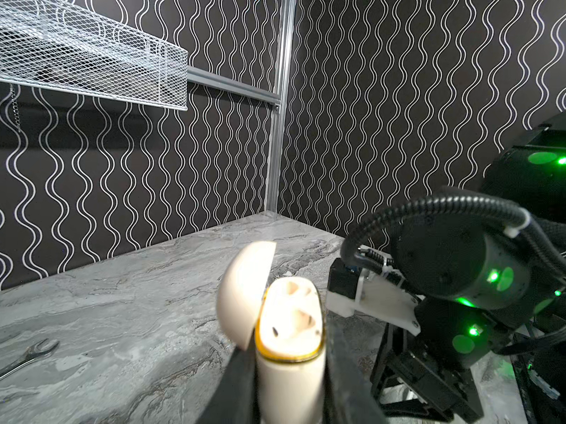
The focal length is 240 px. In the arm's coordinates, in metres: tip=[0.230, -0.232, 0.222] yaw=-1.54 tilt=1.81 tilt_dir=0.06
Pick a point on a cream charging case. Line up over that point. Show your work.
Cream charging case: pixel (289, 332)
Where the gripper would land: below the picture
Error right in the picture ~ -0.004 m
Error up in the picture ~ -0.021 m (as if seen from straight overhead; perspective puts the point's pixel above the landing spot)
Picture right, in the arm's axes = (cos(yaw), sin(yaw)) = (cos(-1.54), sin(-1.54)) = (0.031, -1.000)
Picture up, in the arm's axes = (-sin(yaw), cos(yaw)) = (1.000, 0.031)
Move = error right * picture right + error up * picture up = -0.004 * (0.031, -1.000) + (-0.021) * (1.000, 0.031) = (-0.021, 0.003) m
New position = tip + move = (0.230, -0.232) + (-0.021, 0.003) = (0.209, -0.229) m
Length of the move = sqrt((-0.021)**2 + 0.003**2) = 0.021 m
Lined up already (within 0.02 m)? 0.021 >= 0.02, so no
